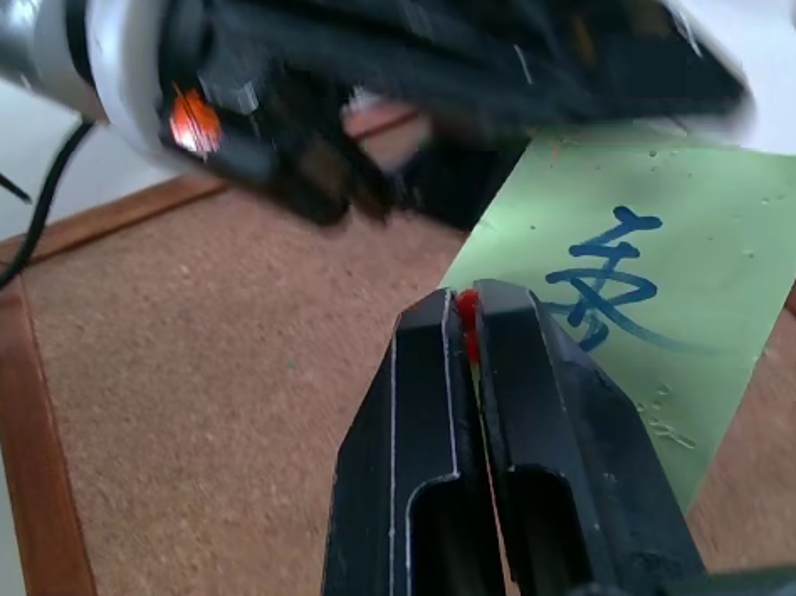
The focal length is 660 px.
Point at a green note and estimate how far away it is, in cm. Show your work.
Position in the image: (662, 244)
Edge pixels: (490, 209), (765, 338)
Apparent size = √((765 − 490)² + (338 − 209)²) = 304 px
Real size ≈ 4.8 cm
Depth = focal length × real size / apparent size = 660 × 4.8 / 304 = 10.4 cm
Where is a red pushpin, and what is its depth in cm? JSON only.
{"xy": [469, 301], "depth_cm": 10.6}
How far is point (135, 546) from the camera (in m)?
0.204
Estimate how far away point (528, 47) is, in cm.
10.7
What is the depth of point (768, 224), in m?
0.107
